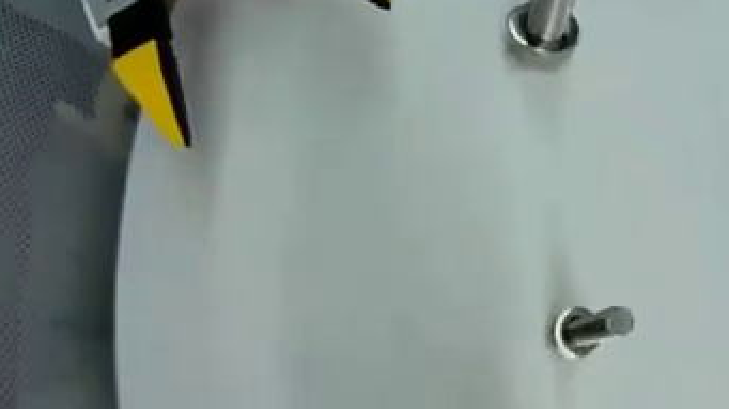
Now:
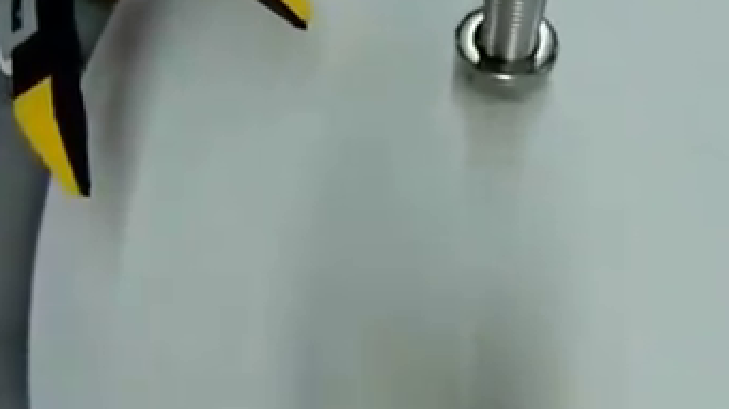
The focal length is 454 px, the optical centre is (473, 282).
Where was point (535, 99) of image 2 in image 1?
[562, 69]
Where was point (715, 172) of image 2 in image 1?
[696, 118]
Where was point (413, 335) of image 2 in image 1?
[494, 236]
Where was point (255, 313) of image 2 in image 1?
[361, 231]
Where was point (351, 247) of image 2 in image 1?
[439, 175]
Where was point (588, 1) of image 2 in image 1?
out of view
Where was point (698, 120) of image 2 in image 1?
[680, 82]
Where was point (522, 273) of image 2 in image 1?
[568, 189]
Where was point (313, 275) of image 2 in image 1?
[409, 197]
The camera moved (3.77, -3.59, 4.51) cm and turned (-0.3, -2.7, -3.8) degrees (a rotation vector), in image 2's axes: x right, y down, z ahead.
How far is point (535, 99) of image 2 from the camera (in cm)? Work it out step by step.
Same point in image 1: (562, 69)
Lens distortion: too large to triangulate
Depth ≈ 15.6 cm
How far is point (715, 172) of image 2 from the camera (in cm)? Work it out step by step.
Same point in image 1: (696, 118)
Lens distortion: too large to triangulate
Depth ≈ 15.4 cm
